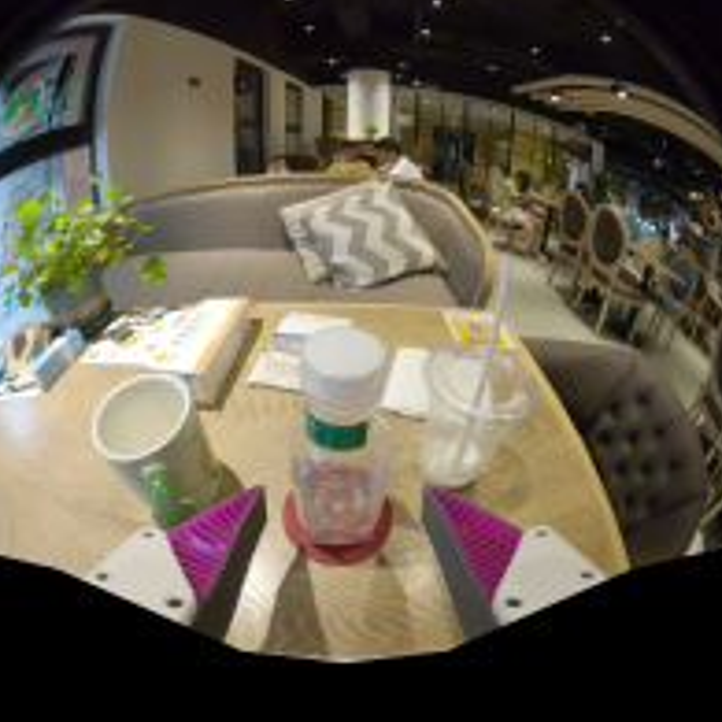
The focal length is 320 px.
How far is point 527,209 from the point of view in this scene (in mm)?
3454

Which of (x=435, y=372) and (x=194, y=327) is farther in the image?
(x=194, y=327)

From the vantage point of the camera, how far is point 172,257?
1.231 metres

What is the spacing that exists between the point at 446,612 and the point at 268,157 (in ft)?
15.923

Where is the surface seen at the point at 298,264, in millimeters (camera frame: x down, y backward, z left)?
(-369, -1186, 237)

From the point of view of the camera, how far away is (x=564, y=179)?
4.789m

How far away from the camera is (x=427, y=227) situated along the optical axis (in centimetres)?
116.5

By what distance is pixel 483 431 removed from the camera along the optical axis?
20.7 cm

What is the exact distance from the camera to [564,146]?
170.60 inches

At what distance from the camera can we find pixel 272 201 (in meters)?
1.225

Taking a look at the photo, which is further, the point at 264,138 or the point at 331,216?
the point at 264,138

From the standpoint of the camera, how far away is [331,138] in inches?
140.45

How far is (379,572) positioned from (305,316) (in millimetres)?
331

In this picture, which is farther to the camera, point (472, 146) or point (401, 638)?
point (472, 146)

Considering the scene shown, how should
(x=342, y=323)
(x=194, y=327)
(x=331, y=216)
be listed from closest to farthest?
(x=194, y=327) → (x=342, y=323) → (x=331, y=216)

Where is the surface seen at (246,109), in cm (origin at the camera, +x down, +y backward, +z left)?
(-315.1, -288.2, 136.6)

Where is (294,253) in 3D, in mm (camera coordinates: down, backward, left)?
(-445, -1269, 271)

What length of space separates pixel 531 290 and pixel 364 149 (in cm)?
268.0

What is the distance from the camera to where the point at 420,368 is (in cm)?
39.5

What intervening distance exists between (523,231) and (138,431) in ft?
13.253

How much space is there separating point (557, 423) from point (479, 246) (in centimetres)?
74.9

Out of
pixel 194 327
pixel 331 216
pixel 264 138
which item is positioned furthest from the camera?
pixel 264 138
